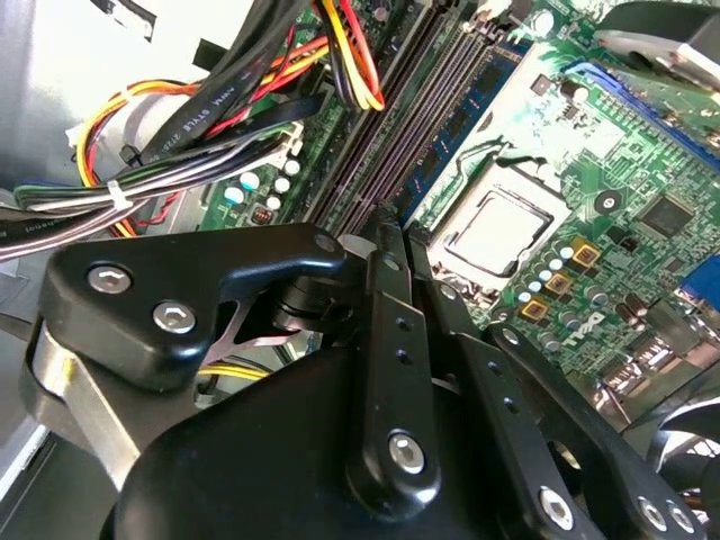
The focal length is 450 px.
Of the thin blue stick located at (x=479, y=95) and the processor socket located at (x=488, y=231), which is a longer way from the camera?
The processor socket.
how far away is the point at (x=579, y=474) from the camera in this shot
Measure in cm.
9.4cm.
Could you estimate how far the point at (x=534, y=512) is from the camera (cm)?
6.2cm.
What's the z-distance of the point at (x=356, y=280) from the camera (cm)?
11.7cm.
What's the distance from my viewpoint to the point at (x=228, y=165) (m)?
0.135m.
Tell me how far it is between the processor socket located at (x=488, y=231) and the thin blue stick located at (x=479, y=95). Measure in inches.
2.5in.
